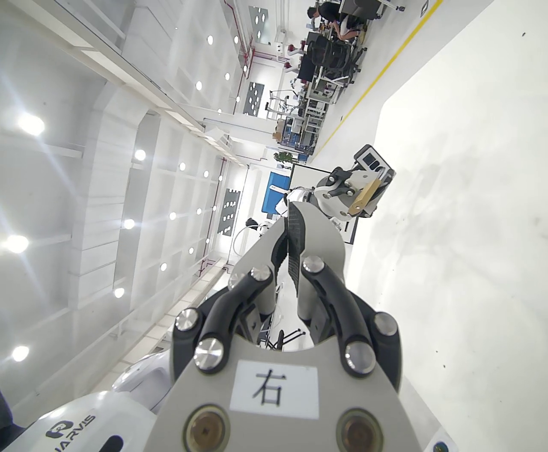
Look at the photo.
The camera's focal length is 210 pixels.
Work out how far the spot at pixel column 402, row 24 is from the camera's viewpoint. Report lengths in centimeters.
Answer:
Roughly 225.1 centimeters from the viewpoint.
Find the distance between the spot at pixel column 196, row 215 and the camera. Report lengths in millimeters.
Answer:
I'd estimate 5653 millimeters.
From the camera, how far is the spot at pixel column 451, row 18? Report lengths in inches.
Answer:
54.5 inches.
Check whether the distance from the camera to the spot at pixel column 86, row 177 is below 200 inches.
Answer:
Yep.
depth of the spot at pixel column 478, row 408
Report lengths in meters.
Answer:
The camera is 0.190 meters from the spot at pixel column 478, row 408.
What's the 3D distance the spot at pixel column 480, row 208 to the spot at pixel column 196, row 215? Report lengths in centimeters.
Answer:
~596.2 centimeters
